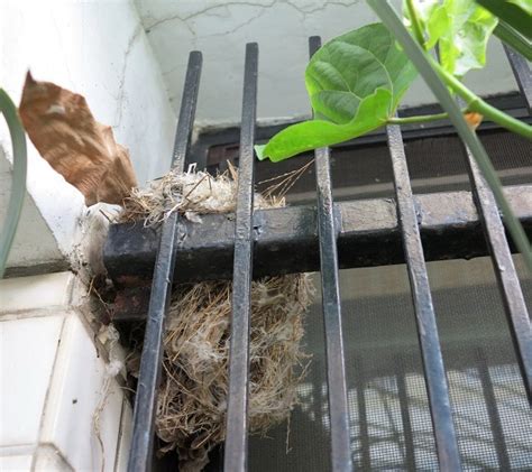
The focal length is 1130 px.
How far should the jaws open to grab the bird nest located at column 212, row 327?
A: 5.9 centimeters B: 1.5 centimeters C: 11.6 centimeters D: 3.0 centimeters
C
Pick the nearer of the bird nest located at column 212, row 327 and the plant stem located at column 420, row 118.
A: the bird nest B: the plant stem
B
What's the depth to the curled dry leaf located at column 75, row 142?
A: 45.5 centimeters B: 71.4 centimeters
B
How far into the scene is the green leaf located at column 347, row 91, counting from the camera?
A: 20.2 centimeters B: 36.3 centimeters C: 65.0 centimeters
C
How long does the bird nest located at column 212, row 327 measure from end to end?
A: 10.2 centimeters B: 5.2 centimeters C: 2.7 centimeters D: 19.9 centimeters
D
